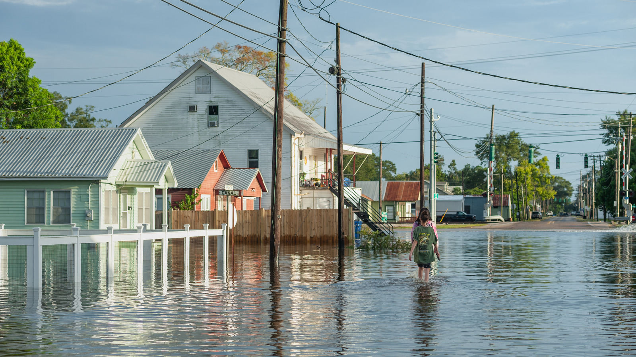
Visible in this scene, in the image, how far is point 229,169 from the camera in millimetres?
41938

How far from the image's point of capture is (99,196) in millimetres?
30453

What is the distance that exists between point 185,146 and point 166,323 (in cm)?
3581

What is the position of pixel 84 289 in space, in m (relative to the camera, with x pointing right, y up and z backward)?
(-4.91, -2.34, -14.41)

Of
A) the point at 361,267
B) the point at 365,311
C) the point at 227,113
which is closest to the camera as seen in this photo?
the point at 365,311

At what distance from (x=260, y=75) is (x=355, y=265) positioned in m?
44.2

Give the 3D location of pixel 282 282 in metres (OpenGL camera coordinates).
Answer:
(-0.84, -2.43, -16.03)

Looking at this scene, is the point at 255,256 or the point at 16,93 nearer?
the point at 255,256

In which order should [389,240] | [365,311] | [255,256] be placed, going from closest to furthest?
[365,311]
[255,256]
[389,240]

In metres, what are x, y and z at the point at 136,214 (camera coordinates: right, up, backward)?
(-9.06, -1.80, -34.22)

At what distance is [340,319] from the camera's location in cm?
1055

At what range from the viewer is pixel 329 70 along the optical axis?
3133cm

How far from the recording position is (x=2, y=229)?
724 inches

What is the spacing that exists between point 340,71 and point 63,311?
21.3m

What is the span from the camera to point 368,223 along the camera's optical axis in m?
38.2

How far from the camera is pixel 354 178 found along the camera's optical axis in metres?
49.9

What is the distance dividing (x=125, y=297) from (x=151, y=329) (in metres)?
3.67

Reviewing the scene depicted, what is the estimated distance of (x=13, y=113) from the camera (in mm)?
45938

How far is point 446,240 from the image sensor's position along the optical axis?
39219mm

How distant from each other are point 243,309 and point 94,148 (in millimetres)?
23084

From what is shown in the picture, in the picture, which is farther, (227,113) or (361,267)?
(227,113)

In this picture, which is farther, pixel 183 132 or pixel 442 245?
pixel 183 132

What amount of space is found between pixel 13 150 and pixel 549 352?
3051 cm
